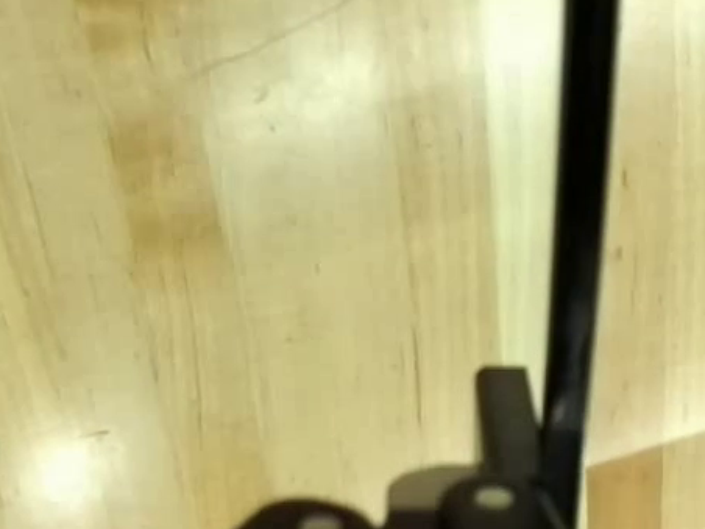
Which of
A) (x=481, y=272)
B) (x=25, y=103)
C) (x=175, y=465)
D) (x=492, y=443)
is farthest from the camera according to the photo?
(x=175, y=465)

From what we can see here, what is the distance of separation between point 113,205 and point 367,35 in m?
0.086

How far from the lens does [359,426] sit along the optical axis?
36.5 centimetres

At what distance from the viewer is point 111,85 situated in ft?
1.029

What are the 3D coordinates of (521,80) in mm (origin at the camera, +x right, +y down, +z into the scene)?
(47, -50, 314)

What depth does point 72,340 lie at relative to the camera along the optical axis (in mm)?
348

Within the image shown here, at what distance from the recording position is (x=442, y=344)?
35.1 cm

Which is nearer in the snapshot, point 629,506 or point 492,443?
point 492,443

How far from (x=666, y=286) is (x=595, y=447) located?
6.2 cm

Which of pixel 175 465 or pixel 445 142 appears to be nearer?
pixel 445 142

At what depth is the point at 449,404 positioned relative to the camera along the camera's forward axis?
0.361 meters

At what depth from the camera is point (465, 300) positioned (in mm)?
345

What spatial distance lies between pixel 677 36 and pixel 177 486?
20.8 cm

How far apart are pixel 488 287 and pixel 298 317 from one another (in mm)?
58

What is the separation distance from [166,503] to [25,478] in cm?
4.5

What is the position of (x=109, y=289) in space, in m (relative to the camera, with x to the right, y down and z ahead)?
(-0.070, 0.008, 0.341)

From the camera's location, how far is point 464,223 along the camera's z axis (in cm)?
33.3

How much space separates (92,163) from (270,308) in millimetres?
66

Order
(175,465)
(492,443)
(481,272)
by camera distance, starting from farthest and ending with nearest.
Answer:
(175,465), (481,272), (492,443)

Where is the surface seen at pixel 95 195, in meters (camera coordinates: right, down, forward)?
(-0.071, -0.019, 0.328)

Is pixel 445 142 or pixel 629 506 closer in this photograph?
pixel 445 142

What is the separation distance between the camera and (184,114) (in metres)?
0.317

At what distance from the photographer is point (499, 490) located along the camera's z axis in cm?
12.6
